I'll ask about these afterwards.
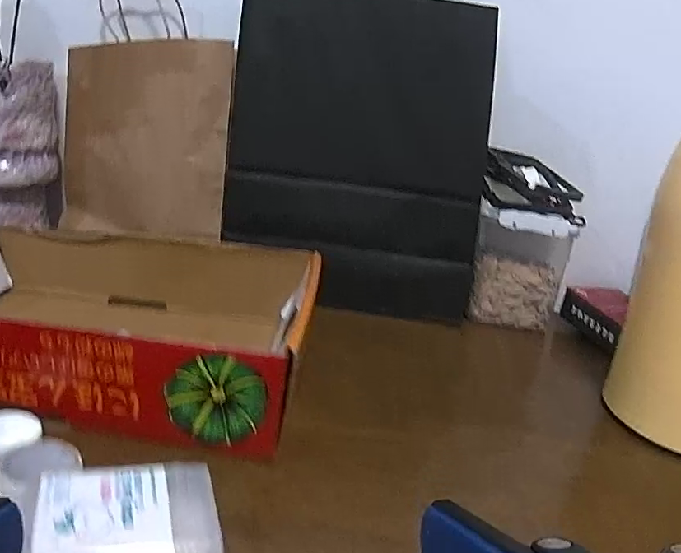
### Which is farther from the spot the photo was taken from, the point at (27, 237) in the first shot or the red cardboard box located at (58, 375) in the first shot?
the point at (27, 237) in the first shot

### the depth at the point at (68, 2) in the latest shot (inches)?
about 25.7 inches

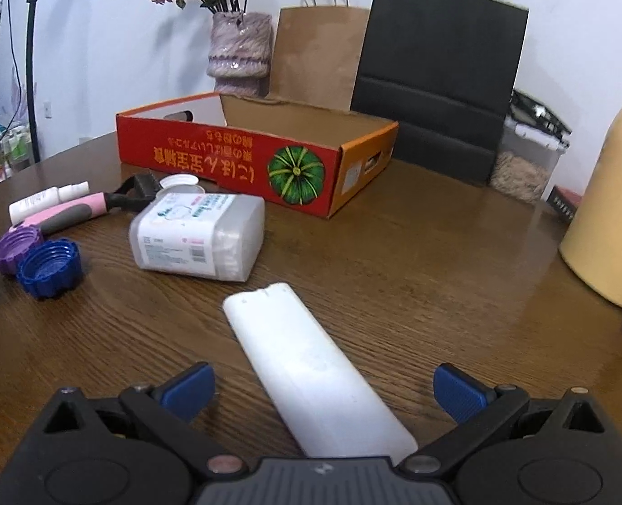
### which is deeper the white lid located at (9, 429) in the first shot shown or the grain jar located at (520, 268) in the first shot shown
the grain jar

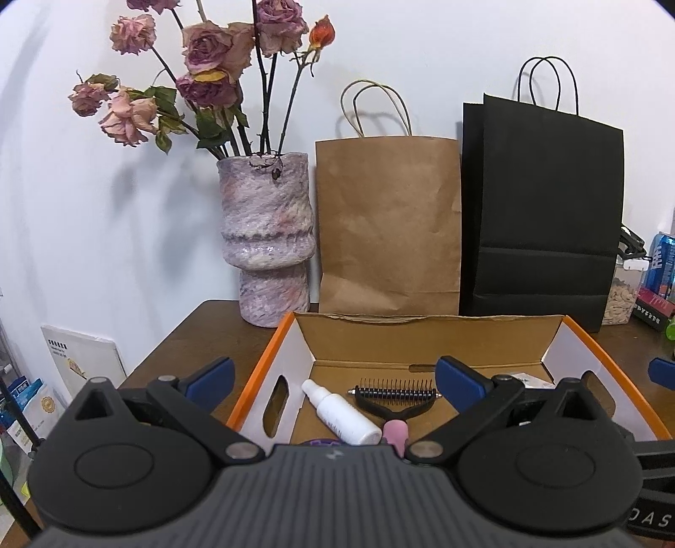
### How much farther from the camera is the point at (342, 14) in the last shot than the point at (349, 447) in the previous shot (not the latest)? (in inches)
9.9 inches

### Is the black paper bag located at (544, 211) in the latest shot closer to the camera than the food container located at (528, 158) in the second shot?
yep

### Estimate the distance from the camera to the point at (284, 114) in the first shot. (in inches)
about 23.0 inches

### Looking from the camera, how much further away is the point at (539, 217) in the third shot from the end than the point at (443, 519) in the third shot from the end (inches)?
about 18.7 inches

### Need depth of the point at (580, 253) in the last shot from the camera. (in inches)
about 13.7 inches

